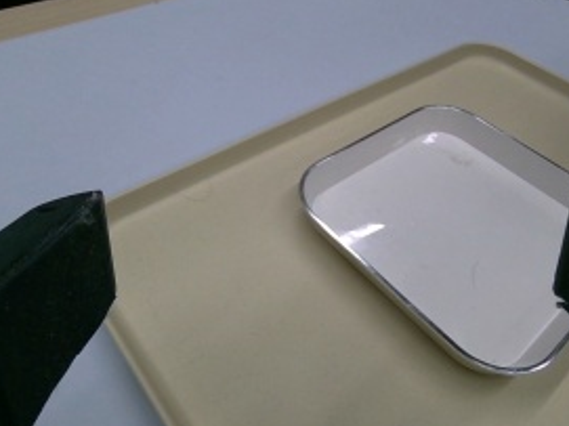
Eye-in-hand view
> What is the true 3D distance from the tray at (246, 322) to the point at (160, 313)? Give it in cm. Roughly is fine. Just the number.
4
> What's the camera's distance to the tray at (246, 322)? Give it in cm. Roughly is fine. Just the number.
21
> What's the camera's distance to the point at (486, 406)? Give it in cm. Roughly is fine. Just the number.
19
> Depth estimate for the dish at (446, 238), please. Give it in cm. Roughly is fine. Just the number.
26
